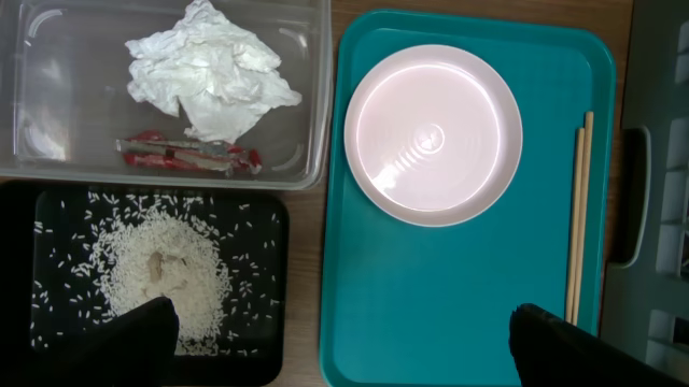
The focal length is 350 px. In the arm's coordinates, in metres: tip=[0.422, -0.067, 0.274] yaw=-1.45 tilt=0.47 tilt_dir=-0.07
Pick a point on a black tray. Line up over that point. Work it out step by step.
Black tray: at (37, 198)
Where the gripper would land: (319, 226)
Gap right in the image ≈ -0.285 m
Gap up in the image ≈ 0.030 m
Image right, in the arm's axes = (cos(yaw), sin(yaw)) = (cos(-1.45), sin(-1.45)) = (0.121, -0.993)
Image up, in the arm's axes = (-sin(yaw), cos(yaw)) = (0.993, 0.121)
Move = gap right × image right + gap up × image up = -0.285 × (0.121, -0.993) + 0.030 × (0.993, 0.121) = (-0.005, 0.287) m
Goal = tip + move = (0.422, -0.067) + (-0.005, 0.287) = (0.417, 0.220) m
Distance to move = √((-0.005)² + 0.287²) = 0.287 m
Lined up before the move (within 0.02 m)? 0.287 ≥ 0.02, so no
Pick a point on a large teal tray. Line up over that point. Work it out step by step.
Large teal tray: at (426, 286)
Where the gripper would land: (319, 226)
Gap right in the image ≈ 0.117 m
Gap up in the image ≈ -0.066 m
Image right, in the arm's axes = (cos(yaw), sin(yaw)) = (cos(-1.45), sin(-1.45)) = (0.121, -0.993)
Image up, in the arm's axes = (-sin(yaw), cos(yaw)) = (0.993, 0.121)
Move = gap right × image right + gap up × image up = 0.117 × (0.121, -0.993) + (-0.066) × (0.993, 0.121) = (-0.051, -0.124) m
Goal = tip + move = (0.422, -0.067) + (-0.051, -0.124) = (0.371, -0.191) m
Distance to move = √((-0.051)² + (-0.124)²) = 0.134 m
Lined up before the move (within 0.02 m)? 0.134 ≥ 0.02, so no
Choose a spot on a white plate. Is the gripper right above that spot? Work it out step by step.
White plate: at (434, 119)
Where the gripper would land: (319, 226)
Gap right in the image ≈ 0.122 m
Gap up in the image ≈ 0.116 m
Image right, in the arm's axes = (cos(yaw), sin(yaw)) = (cos(-1.45), sin(-1.45)) = (0.121, -0.993)
Image up, in the arm's axes = (-sin(yaw), cos(yaw)) = (0.993, 0.121)
Move = gap right × image right + gap up × image up = 0.122 × (0.121, -0.993) + 0.116 × (0.993, 0.121) = (0.130, -0.107) m
Goal = tip + move = (0.422, -0.067) + (0.130, -0.107) = (0.552, -0.174) m
Distance to move = √(0.130² + (-0.107)²) = 0.168 m
Lined up (within 0.02 m)? 0.168 ≥ 0.02, so no
